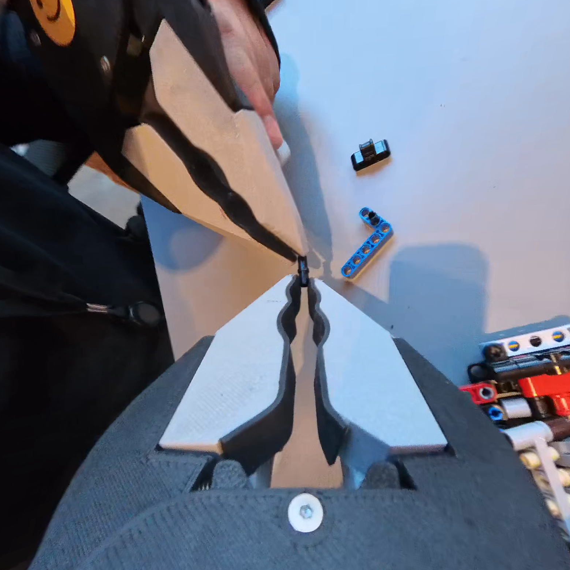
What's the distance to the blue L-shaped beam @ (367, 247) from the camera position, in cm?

17.4cm

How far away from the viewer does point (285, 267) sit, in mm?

206mm

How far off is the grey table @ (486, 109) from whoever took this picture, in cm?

16.2cm

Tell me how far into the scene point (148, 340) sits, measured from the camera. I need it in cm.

29.2cm

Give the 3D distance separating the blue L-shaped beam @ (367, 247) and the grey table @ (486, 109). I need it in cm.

9.5cm

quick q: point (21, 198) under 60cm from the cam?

Yes

